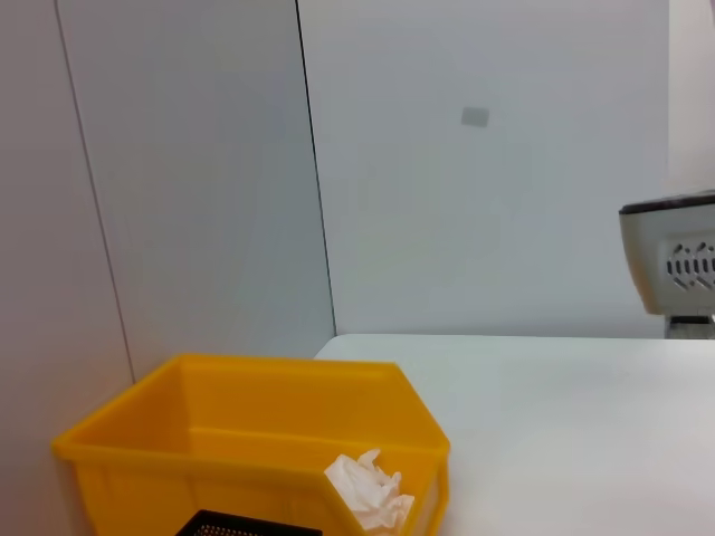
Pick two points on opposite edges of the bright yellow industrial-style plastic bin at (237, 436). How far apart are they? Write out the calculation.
Actual span ~ 25.5 cm
Edge pixels: (54, 445), (448, 445)
Span in the image = 448 - 54 = 394 px
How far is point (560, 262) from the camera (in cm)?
80.7
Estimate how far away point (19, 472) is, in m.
0.40
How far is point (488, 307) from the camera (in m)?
0.84
